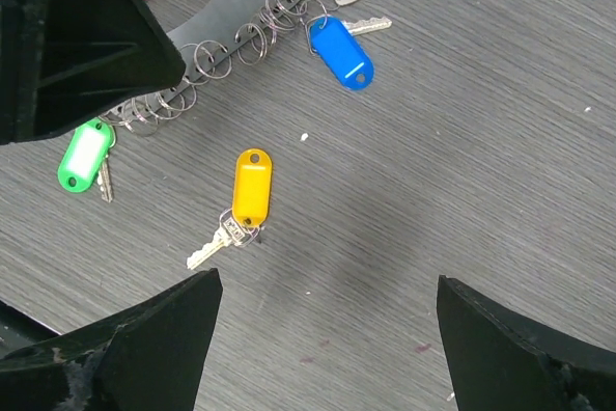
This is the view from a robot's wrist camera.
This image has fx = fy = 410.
Question: Ranking the objects by how close they appear to the image's bottom edge, closest first, does the blue-tagged key at pixel x=342, y=53 rank above the green-tagged key at pixel x=93, y=139?
Answer: no

Question: Which horizontal direction in the camera image points from the silver key at pixel x=360, y=27 toward the green-tagged key at pixel x=93, y=139: left or right?
Answer: left

Question: Would a gripper moving from the green-tagged key at pixel x=93, y=139 to the silver key at pixel x=360, y=27 need to go leftward in the frame?
Answer: no

Question: Discarding the one that sits lower in the picture, which of the blue-tagged key at pixel x=342, y=53 or the green-tagged key at pixel x=93, y=139 is kept?
Answer: the blue-tagged key

